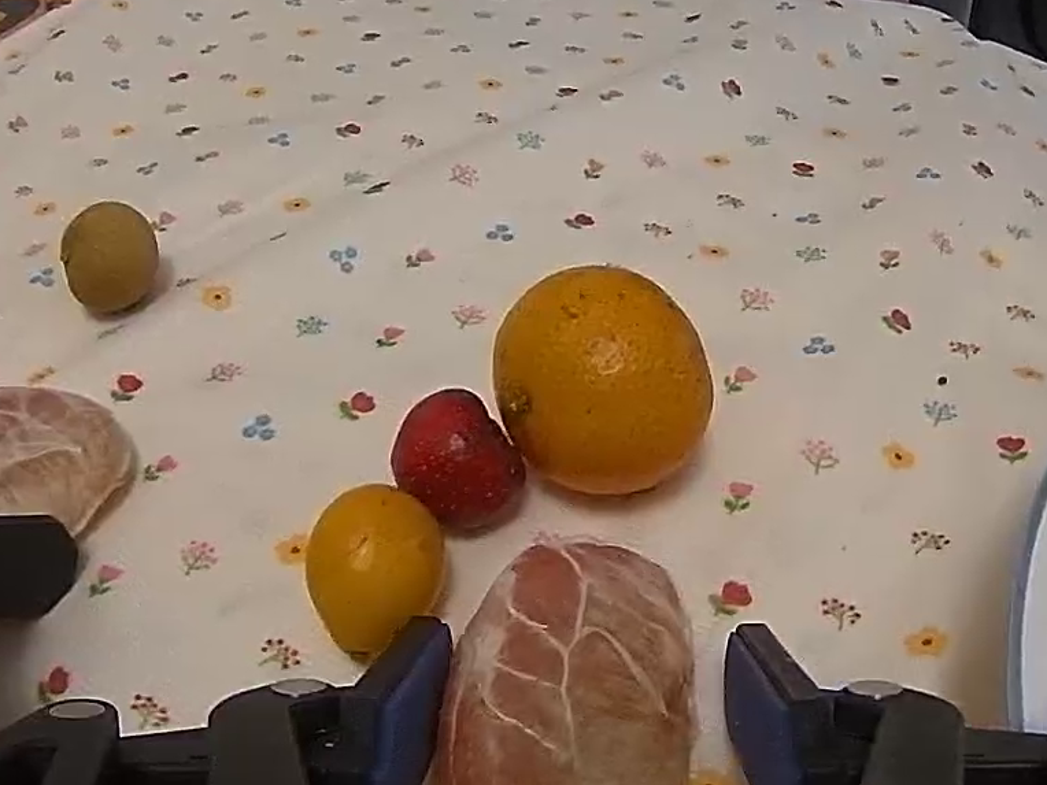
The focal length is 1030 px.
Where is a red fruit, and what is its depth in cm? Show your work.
Location: (458, 458)
Edge pixels: (405, 414), (515, 507)
Span in pixels = sqrt((515 - 405)^2 + (507 - 414)^2) = 144 px
Real span: about 2.6 cm
Distance from the camera = focal length * real span / span in pixels = 1030 * 2.6 / 144 = 18.6 cm
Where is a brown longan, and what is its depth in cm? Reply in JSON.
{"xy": [111, 256], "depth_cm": 22.6}
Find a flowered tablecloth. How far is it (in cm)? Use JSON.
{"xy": [554, 113], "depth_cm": 29.7}
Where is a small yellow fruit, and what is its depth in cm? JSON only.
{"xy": [372, 567], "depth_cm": 16.3}
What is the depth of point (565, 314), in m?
0.183
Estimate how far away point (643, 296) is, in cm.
18.7
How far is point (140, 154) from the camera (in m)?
0.292
